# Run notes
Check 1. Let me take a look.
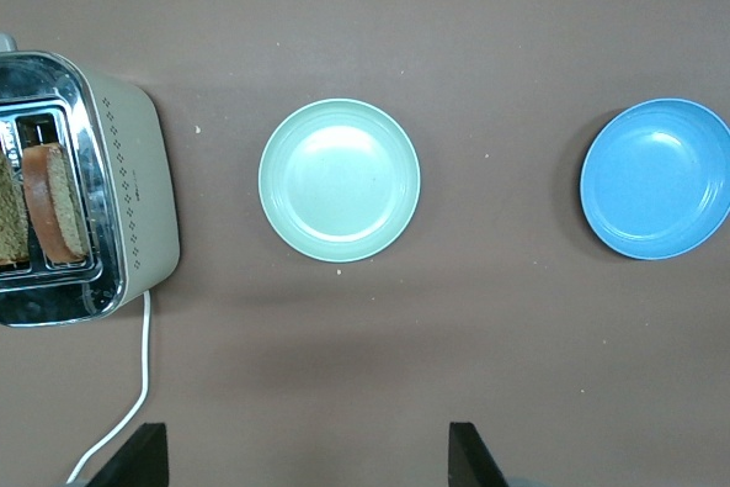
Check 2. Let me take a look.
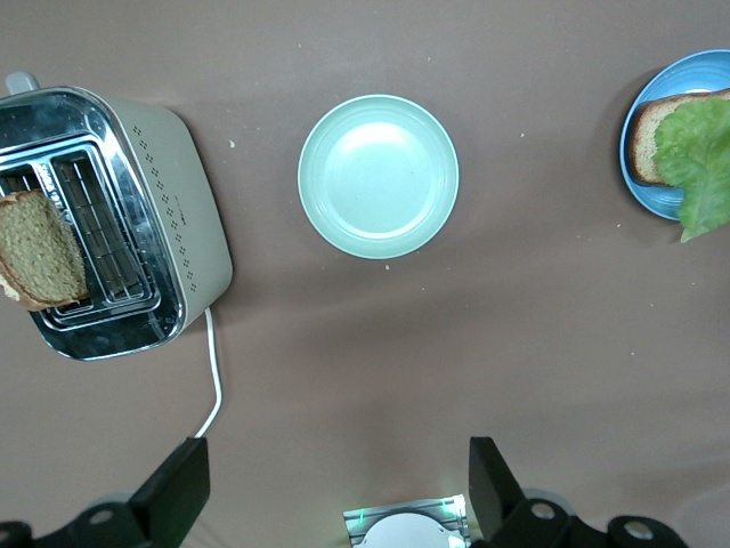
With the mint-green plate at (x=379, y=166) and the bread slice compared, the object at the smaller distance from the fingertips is the bread slice.
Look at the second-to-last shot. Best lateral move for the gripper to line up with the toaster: left.
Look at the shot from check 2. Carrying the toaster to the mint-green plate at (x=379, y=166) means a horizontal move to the right in the frame.
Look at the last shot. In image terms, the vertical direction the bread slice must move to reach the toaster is up.
